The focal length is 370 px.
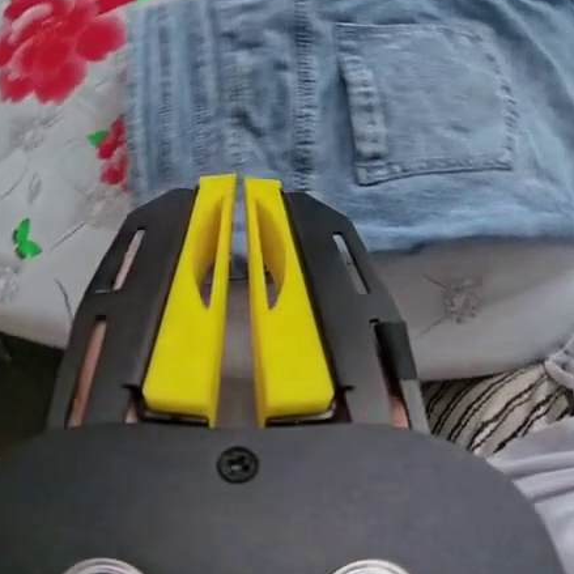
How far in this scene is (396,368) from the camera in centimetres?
7.6

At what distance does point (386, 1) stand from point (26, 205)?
314 millimetres

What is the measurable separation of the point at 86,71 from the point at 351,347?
0.985ft

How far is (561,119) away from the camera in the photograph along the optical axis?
21.5 centimetres

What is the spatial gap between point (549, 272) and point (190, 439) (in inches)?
10.60

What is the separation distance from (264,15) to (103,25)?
167mm

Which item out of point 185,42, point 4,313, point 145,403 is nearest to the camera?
point 145,403

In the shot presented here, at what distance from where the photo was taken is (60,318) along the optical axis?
24.1 cm

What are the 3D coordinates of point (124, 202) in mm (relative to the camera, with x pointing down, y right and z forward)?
(-55, -113, 235)

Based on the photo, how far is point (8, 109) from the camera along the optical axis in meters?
0.238

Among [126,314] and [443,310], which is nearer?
[126,314]

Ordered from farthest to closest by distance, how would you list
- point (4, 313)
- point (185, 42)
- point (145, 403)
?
1. point (4, 313)
2. point (185, 42)
3. point (145, 403)

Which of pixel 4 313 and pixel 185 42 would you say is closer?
pixel 185 42

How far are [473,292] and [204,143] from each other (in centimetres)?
19.7

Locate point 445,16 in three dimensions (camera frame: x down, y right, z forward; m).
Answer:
(-0.181, 0.121, 0.200)

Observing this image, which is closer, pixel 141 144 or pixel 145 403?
pixel 145 403

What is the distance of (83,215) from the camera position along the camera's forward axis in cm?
23.6

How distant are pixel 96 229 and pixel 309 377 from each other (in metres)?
0.221

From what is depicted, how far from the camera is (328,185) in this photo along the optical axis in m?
0.200

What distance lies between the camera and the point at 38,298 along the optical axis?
9.43 inches

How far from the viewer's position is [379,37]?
195 millimetres

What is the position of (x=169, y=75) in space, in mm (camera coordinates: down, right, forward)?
(-117, -67, 176)

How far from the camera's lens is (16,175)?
239 mm
